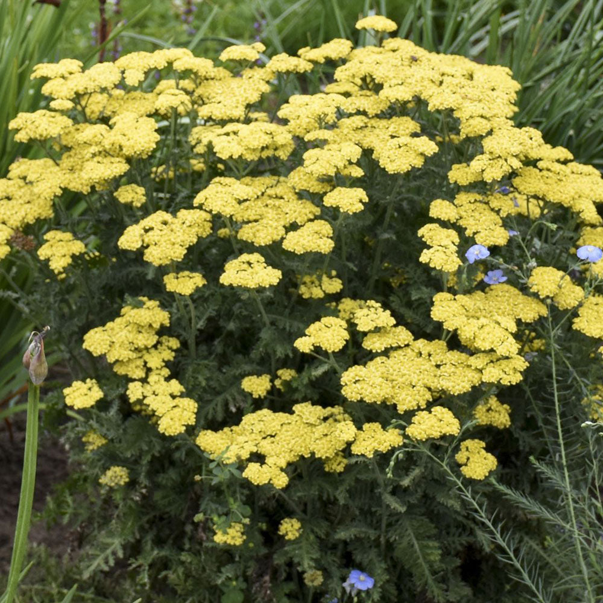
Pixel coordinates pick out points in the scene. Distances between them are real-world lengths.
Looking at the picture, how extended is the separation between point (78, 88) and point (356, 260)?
3.07ft

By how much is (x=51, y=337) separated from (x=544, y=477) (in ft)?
4.78

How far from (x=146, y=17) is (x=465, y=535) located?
465 cm

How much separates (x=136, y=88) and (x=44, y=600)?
1721 millimetres

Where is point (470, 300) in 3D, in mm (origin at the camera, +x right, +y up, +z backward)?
(434, 2, -2219)

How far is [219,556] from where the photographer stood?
241 cm

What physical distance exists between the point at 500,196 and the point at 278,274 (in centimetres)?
67

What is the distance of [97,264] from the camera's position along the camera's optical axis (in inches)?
106

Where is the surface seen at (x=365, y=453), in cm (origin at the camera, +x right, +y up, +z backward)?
(15, -35, -199)

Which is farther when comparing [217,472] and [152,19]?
[152,19]

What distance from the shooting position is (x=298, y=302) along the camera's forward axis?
2.60m

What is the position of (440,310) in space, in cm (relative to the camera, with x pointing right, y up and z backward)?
(34, -2, -213)

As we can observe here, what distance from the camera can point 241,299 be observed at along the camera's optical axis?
8.05ft

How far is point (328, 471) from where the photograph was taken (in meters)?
2.28

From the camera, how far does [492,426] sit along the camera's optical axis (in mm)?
2490

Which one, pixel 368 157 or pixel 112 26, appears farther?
pixel 112 26

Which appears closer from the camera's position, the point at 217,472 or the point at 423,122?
the point at 217,472

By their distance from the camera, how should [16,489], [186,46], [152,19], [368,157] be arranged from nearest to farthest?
1. [368,157]
2. [16,489]
3. [186,46]
4. [152,19]

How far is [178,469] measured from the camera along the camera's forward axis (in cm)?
241

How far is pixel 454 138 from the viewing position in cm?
266

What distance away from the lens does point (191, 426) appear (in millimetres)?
2447

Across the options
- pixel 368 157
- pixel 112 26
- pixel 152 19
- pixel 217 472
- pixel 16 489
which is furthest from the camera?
pixel 152 19

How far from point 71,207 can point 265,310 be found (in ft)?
3.44
